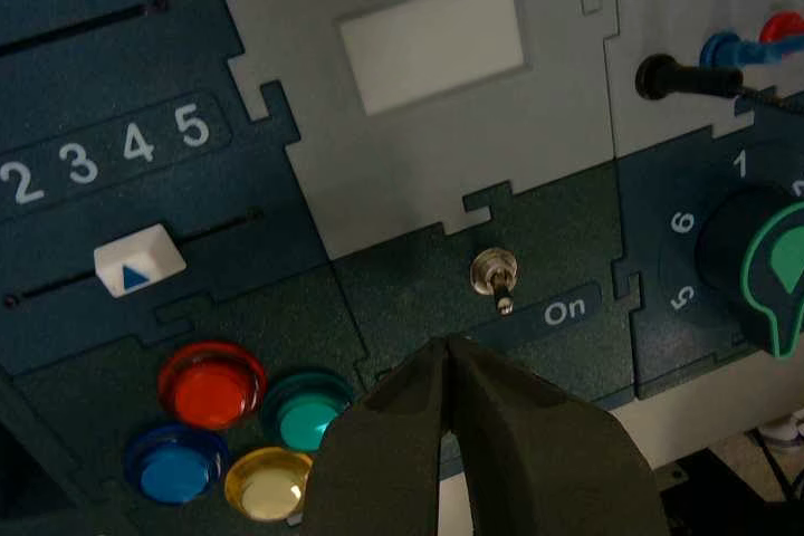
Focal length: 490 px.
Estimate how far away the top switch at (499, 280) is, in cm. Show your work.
Physical size ≈ 1.6 cm
Edges: (469, 275), (516, 283)
Size in the image = √((516 − 469)² + (283 − 275)²) = 48 px
Distance from the camera = focal length × physical size ÷ size in the image = 490 × 1.6 ÷ 48 = 16.3 cm
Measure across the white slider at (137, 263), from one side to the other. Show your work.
Physical size ≈ 1.5 cm
Edges: (127, 236), (147, 286)
Size in the image = √((147 − 127)² + (286 − 236)²) = 54 px
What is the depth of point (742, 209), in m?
0.170
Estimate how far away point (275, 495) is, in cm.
17.0
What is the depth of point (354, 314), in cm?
15.8
